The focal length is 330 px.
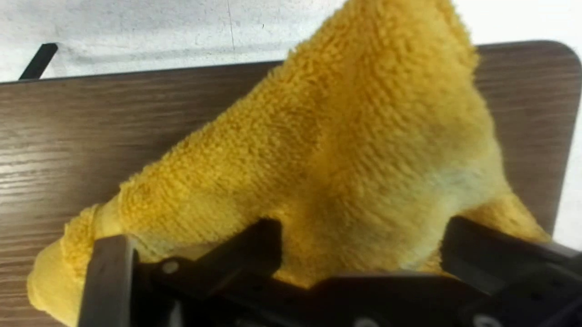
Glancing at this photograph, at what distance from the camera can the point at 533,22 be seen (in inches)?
31.34

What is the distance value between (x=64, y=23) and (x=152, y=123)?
852 millimetres

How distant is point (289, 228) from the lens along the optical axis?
0.137 m

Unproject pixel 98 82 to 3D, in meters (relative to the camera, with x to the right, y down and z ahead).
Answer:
(-0.082, -0.035, 0.143)

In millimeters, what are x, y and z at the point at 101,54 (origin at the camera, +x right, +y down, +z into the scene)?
(-462, -268, 811)

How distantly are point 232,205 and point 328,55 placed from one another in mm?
67

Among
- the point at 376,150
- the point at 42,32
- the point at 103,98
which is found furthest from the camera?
the point at 42,32

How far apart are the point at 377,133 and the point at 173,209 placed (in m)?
0.083

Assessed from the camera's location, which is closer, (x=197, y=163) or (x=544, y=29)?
(x=197, y=163)

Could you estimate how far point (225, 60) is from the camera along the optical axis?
826mm

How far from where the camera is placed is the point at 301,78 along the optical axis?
119 mm

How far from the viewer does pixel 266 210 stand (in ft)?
0.441

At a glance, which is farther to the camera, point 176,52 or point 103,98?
point 176,52

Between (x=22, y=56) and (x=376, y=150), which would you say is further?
(x=22, y=56)

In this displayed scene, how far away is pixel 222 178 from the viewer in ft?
0.420

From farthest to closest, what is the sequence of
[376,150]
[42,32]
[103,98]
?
[42,32], [103,98], [376,150]

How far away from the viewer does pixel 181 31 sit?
2.629ft

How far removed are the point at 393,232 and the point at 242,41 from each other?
2.562 feet

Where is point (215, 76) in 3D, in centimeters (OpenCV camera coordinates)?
(-3.3, -3.8, 14.6)

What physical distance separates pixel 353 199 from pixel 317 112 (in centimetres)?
3.5

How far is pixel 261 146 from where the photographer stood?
0.409 feet

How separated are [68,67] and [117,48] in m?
0.132

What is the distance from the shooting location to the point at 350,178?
0.120 m
